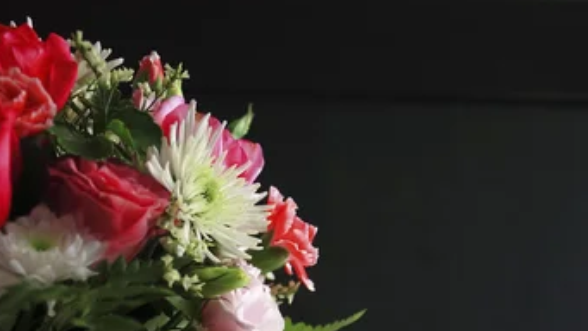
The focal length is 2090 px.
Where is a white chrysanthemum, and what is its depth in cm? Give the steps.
Position in the image: (206, 193)
Opposite edges: (175, 124), (237, 259)
Size in pixels = √((237 − 175)² + (259 − 124)²) = 149 px
Real size ≈ 6.2 cm
Distance = focal length × real size ÷ size in pixels = 2090 × 6.2 ÷ 149 = 87.0 cm
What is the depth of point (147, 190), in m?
0.856
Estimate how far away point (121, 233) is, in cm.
84.4
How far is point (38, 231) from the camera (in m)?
0.839
